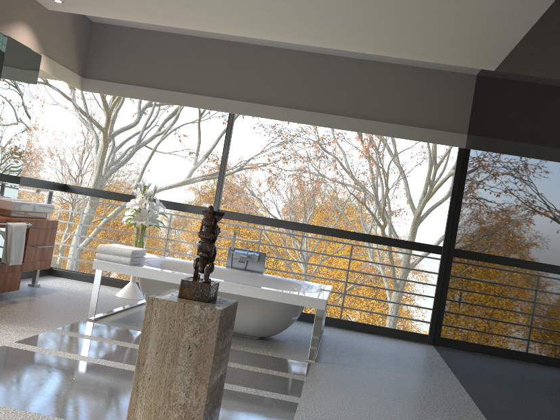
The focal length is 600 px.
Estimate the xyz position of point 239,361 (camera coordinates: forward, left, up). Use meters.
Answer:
(4.39, 0.30, -1.11)

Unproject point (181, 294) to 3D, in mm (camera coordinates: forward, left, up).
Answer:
(2342, 383, -331)

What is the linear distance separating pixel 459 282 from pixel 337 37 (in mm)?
2525

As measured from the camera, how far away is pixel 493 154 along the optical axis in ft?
16.4

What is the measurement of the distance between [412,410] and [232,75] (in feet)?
14.3

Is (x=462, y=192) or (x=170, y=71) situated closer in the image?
(x=462, y=192)

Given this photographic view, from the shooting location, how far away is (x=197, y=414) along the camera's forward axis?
7.26 feet

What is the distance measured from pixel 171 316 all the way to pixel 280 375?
6.86 feet

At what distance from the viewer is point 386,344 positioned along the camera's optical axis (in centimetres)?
608

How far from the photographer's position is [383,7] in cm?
451

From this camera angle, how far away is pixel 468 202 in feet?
19.0

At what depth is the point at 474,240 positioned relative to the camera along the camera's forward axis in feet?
17.0

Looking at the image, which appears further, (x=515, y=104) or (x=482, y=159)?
(x=482, y=159)

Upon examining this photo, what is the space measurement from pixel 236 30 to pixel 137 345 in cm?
307

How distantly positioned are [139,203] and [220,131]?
9.13ft

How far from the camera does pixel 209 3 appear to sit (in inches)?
200

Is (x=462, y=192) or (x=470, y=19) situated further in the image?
(x=462, y=192)

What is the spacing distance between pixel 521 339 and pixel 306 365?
1744 millimetres

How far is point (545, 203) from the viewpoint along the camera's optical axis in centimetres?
338

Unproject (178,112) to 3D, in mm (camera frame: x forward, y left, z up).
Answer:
(19464, 3265, 3139)

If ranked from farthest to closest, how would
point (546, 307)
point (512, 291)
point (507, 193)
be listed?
point (507, 193), point (512, 291), point (546, 307)

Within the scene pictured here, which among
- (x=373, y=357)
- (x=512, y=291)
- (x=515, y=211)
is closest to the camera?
(x=512, y=291)

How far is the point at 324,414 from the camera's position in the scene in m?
3.43
